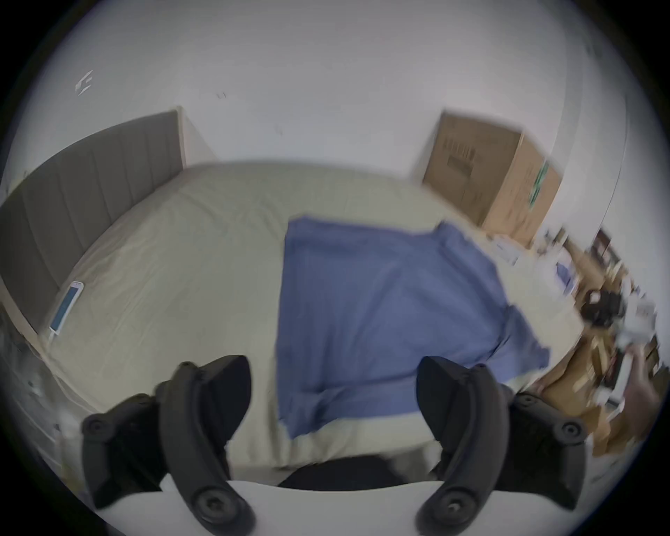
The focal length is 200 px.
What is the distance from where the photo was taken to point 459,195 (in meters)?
0.842

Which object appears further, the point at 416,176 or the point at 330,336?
the point at 416,176

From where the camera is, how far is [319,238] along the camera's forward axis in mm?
436

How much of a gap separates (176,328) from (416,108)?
1.375 m

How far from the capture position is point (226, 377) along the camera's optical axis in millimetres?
71

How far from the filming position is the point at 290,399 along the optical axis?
204 mm

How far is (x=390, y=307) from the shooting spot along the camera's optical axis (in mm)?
331

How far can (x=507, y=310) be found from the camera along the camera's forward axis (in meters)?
0.360

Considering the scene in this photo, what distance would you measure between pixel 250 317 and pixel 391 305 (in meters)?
0.235

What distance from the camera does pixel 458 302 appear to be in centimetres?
36.4

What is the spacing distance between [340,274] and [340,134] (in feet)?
3.087

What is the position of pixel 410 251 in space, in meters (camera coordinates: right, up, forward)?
(0.179, 0.042, 0.453)

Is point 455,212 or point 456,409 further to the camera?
point 455,212

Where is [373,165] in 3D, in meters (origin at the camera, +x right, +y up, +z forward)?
(0.227, 0.623, 1.077)

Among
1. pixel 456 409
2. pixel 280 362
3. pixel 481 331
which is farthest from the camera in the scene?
pixel 481 331

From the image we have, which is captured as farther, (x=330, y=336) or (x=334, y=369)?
(x=330, y=336)

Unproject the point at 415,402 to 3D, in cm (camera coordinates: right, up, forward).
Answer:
(11.1, -18.5, 21.9)

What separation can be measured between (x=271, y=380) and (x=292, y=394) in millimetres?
32

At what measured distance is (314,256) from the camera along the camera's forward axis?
39.2 cm

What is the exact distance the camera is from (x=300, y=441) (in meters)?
0.169

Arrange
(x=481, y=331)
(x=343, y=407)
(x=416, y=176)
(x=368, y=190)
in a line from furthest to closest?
(x=416, y=176) > (x=368, y=190) > (x=481, y=331) > (x=343, y=407)

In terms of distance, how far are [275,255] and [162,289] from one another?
23.9 cm

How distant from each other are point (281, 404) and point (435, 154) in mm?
1374
